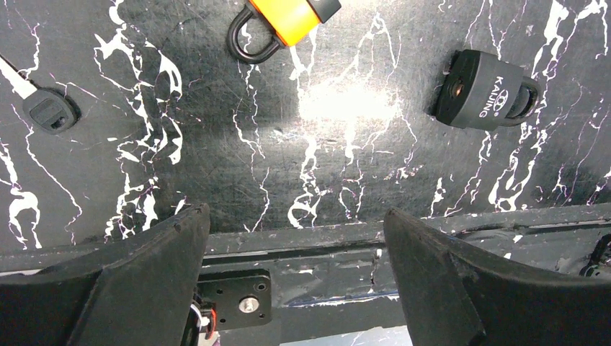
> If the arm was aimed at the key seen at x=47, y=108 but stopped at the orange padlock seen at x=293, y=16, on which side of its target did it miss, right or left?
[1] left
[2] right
2
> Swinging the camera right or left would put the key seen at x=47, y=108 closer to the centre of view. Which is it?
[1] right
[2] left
2
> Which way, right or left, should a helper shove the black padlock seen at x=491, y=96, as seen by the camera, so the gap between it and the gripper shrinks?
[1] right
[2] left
2
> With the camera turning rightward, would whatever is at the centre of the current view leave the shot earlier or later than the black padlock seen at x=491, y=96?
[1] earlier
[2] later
1
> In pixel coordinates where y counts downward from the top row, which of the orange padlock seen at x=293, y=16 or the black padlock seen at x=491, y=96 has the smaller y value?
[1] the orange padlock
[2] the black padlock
1
